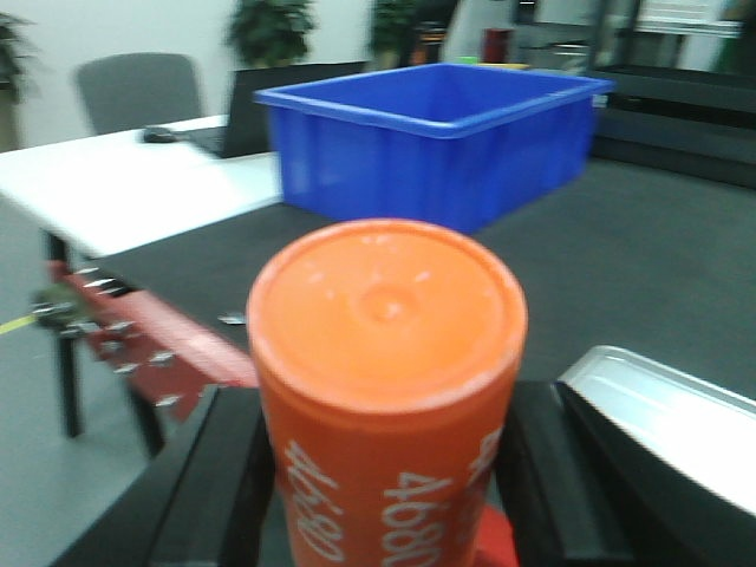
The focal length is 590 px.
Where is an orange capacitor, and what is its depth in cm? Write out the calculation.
Location: (386, 324)
Edge pixels: (262, 393), (509, 393)
Apparent size = 509 − 262 = 247 px
Real size ≈ 3.7 cm
Depth = focal length × real size / apparent size = 590 × 3.7 / 247 = 8.8 cm
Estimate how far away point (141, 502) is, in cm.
8.0
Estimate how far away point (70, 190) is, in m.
0.979
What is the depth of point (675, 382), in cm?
52.9
